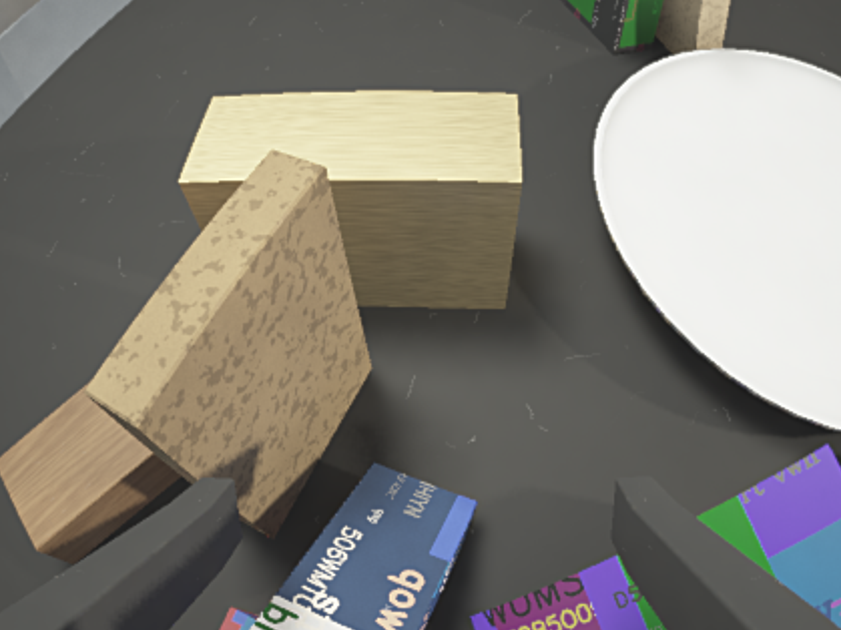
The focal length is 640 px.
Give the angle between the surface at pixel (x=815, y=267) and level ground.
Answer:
approx. 0°
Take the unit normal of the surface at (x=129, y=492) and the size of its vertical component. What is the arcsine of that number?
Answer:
approx. 0°
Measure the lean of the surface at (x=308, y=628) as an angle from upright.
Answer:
approx. 54°
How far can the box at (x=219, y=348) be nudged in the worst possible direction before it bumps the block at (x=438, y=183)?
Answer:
approx. 2.4 centimeters
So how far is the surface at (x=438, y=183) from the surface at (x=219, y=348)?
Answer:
approx. 10.1 centimeters
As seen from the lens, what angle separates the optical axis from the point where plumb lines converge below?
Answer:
approx. 31°
